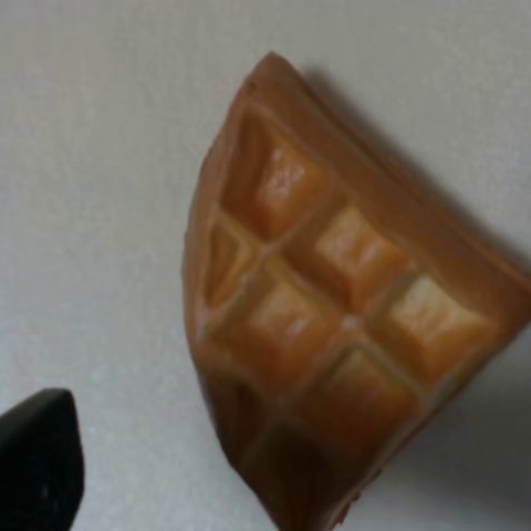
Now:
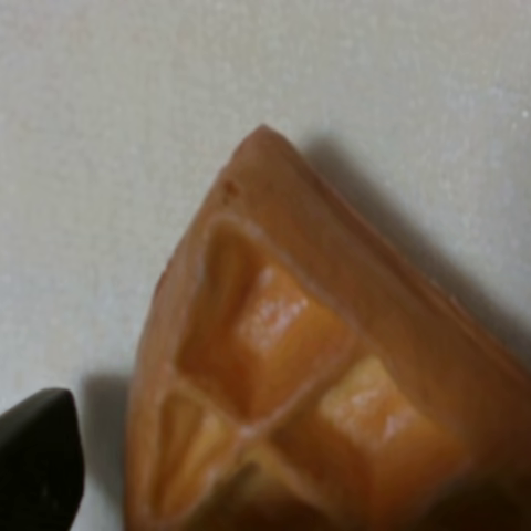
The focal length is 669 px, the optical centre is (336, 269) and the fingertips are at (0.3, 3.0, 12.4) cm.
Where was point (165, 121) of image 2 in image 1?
[201, 54]
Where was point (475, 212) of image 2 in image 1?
[423, 121]
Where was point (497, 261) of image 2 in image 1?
[440, 155]
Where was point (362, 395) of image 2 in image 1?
[343, 237]
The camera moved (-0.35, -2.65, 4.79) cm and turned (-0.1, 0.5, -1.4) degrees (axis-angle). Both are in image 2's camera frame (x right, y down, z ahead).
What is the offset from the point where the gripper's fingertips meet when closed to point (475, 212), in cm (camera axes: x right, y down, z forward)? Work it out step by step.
Same point in image 1: (423, 121)
Lens distortion: small
Corrected for the turn = (423, 121) rotated by (0.1, -0.5, 1.4) degrees = (421, 122)
Disparity in y = 122 − 212 = -90 px
Pixels from centre = 122 − 269 = -147 px
Depth = (focal length × move down − pixels from centre × move ahead) ÷ disparity = (669 × (-2.65) − (-147) × 4.79) ÷ (-90) = (-1772.85 − (-704.13)) ÷ (-90) = -1068.72 ÷ (-90) = 11.9 cm
Right of the camera = (x − centre x) × depth ÷ focal length = (475 − 336) × 11.9 ÷ 669 = 2.5 cm
Down from the camera = (y − centre y) × depth ÷ focal length = (212 − 269) × 11.9 ÷ 669 = -1.0 cm
Offset = (right, down, depth) − fingertips = (2.5, -1.0, 11.9) − (0.3, 3.0, 12.4) = (2.2, -4.0, -0.5) cm
Between the fingers? no
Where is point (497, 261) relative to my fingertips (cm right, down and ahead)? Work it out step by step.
Same point in image 1: (440, 155)
Lens distortion: small
Corrected for the turn = (440, 155) rotated by (0.1, -0.5, 1.4) degrees = (437, 156)
Disparity in y = 156 − 261 = -105 px
Pixels from centre = 156 − 269 = -113 px
Depth = (focal length × move down − pixels from centre × move ahead) ÷ disparity = (669 × (-2.65) − (-113) × 4.79) ÷ (-105) = (-1772.85 − (-541.27)) ÷ (-105) = -1231.58 ÷ (-105) = 11.7 cm
Right of the camera = (x − centre x) × depth ÷ focal length = (497 − 336) × 11.7 ÷ 669 = 2.8 cm
Down from the camera = (y − centre y) × depth ÷ focal length = (261 − 269) × 11.7 ÷ 669 = -0.1 cm
Offset = (right, down, depth) − fingertips = (2.8, -0.1, 11.7) − (0.3, 3.0, 12.4) = (2.5, -3.1, -0.7) cm
Between the fingers? no
